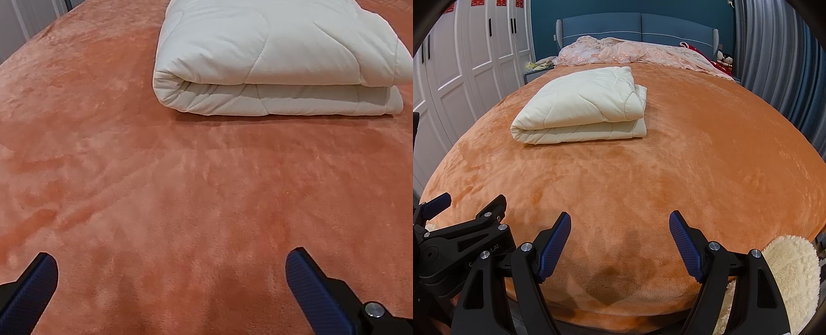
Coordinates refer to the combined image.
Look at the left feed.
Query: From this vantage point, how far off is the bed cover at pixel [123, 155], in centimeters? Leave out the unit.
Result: 24.3
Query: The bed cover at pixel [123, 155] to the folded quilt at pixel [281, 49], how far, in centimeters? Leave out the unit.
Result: 16.2
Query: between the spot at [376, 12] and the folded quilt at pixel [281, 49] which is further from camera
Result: spot at [376, 12]
